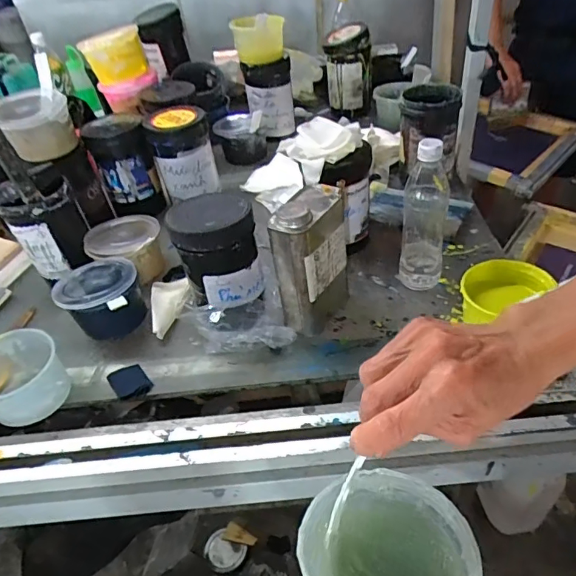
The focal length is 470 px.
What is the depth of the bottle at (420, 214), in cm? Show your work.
Edge pixels: (431, 138), (419, 291)
Real size ≈ 21.1 cm
Size in the image = sqrt((431 - 419)^2 + (291 - 138)^2) = 153 px
Distance = focal length * real size / size in the image = 470 * 21.1 / 153 = 64.8 cm
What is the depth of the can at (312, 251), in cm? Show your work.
Edge pixels: (306, 186), (314, 335)
Real size ≈ 19.9 cm
Size in the image = sqrt((314 - 306)^2 + (335 - 186)^2) = 149 px
Distance = focal length * real size / size in the image = 470 * 19.9 / 149 = 62.8 cm
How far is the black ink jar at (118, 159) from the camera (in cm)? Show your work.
Edge pixels: (107, 115), (141, 214)
Real size ≈ 19.7 cm
Size in the image = sqrt((141 - 107)^2 + (214 - 115)^2) = 105 px
Distance = focal length * real size / size in the image = 470 * 19.7 / 105 = 88.2 cm
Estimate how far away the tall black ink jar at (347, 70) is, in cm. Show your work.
Edge pixels: (348, 23), (349, 118)
Real size ≈ 22.6 cm
Size in the image = sqrt((349 - 348)^2 + (118 - 23)^2) = 95 px
Distance = focal length * real size / size in the image = 470 * 22.6 / 95 = 111.8 cm
